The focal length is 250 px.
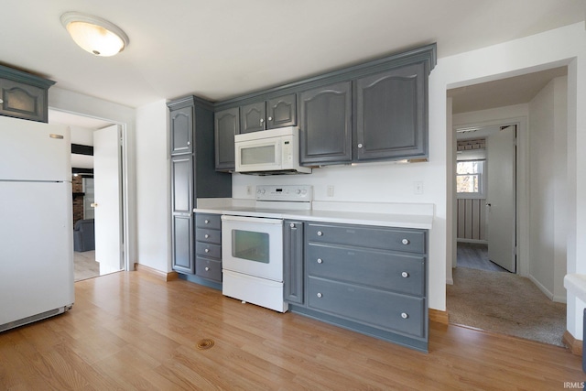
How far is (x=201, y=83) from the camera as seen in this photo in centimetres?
264

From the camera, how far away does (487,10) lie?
1.57 m

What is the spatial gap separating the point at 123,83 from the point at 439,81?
10.3ft

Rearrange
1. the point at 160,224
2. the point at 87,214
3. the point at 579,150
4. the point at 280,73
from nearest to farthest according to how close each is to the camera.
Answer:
1. the point at 579,150
2. the point at 280,73
3. the point at 160,224
4. the point at 87,214

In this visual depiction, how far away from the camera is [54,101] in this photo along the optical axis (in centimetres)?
275

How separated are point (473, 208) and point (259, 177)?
4925mm

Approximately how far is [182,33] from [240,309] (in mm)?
2360

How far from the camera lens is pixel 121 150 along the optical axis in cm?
346

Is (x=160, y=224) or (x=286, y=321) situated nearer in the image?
(x=286, y=321)

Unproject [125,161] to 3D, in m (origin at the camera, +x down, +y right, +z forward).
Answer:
(-0.47, -2.30, 3.43)

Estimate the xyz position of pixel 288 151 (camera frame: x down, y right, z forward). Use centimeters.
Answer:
(-43, -4, 241)

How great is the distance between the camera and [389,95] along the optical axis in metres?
2.03

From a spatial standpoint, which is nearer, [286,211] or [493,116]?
[286,211]

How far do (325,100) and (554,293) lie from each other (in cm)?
304

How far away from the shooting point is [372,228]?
1.85 meters

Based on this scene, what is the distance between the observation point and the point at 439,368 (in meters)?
1.59

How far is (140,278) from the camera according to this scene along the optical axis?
321cm

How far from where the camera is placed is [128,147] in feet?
11.4

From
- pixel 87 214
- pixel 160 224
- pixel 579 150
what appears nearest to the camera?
pixel 579 150

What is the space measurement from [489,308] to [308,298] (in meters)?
1.79

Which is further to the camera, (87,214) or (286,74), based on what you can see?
(87,214)

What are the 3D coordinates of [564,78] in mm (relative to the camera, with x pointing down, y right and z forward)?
(-1169, 2708, 2486)

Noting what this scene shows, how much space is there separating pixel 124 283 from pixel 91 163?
4080 mm
